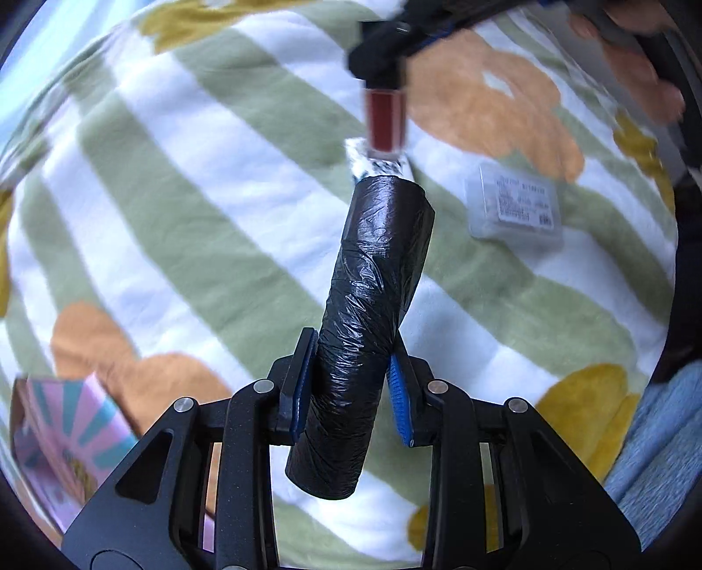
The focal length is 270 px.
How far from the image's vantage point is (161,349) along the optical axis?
0.582 ft

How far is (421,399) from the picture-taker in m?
0.073

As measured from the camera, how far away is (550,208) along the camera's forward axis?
20.0cm

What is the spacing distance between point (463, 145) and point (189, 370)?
32.9 centimetres

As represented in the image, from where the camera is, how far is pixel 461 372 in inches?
7.63

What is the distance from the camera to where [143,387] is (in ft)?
0.539

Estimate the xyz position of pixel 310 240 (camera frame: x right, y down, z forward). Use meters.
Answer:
(-0.031, -0.023, 0.208)

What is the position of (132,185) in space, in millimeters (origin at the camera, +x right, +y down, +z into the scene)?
(-206, -79, 183)

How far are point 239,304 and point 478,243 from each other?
20.6 centimetres

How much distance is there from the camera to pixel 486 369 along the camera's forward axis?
196 mm

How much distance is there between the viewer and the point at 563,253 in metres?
0.224

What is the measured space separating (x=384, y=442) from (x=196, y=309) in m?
0.182

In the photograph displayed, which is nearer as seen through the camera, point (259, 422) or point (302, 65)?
point (259, 422)

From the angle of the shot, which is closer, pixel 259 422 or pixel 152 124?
pixel 259 422

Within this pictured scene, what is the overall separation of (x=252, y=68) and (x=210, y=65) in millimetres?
47

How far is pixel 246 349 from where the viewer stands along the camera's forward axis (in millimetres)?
188

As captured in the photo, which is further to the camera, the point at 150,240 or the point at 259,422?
the point at 150,240

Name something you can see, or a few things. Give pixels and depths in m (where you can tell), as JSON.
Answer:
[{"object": "striped flower blanket", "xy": [184, 211], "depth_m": 0.195}, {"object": "lip gloss tube", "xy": [386, 123]}, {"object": "clear plastic case", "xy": [516, 206]}]
